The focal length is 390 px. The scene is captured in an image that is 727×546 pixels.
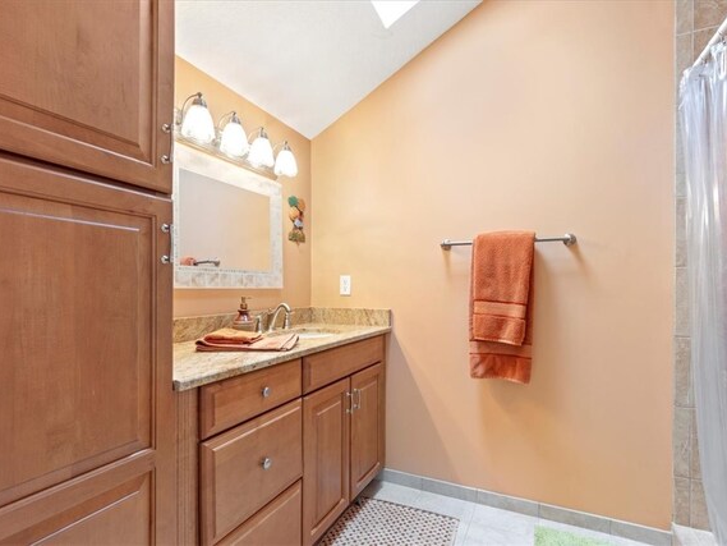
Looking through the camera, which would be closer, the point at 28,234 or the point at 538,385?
the point at 28,234

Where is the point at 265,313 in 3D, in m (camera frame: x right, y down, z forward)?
(-0.51, 0.21, 2.05)

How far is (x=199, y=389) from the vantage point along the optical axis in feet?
3.50

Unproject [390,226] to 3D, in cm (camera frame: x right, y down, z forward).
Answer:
(16, -26, 221)

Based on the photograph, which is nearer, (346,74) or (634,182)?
(634,182)

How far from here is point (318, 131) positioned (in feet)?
7.85

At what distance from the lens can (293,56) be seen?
1.91 m

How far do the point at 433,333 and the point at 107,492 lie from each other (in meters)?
1.55

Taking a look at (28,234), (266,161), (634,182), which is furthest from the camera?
(266,161)

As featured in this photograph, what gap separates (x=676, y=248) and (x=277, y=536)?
1911mm

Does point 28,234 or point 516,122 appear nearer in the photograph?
point 28,234

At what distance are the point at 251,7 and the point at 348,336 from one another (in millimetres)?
1431

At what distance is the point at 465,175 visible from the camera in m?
2.02

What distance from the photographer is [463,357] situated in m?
2.01

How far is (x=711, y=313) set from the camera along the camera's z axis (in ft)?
4.48

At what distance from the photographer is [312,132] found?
2.39m

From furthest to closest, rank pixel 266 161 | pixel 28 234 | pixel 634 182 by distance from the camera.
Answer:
pixel 266 161 > pixel 634 182 > pixel 28 234

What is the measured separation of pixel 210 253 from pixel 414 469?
1.56m

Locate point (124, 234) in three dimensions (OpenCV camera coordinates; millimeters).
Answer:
(-537, -86, 905)

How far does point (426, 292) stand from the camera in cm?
211

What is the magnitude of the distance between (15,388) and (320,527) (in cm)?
124

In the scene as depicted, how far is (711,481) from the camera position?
1.39 m

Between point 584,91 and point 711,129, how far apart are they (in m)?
0.56
